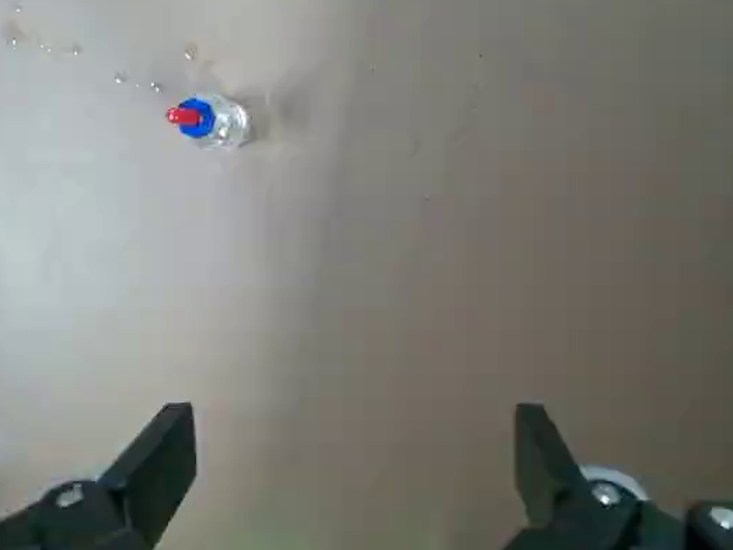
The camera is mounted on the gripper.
For alignment with the red dropper bulb, the direction of travel is left.
In the gripper's forward direction, the gap from the tips to the red dropper bulb measures 346 mm.
Relative to where the jaws point in the wrist view, the red dropper bulb is 109 mm up.
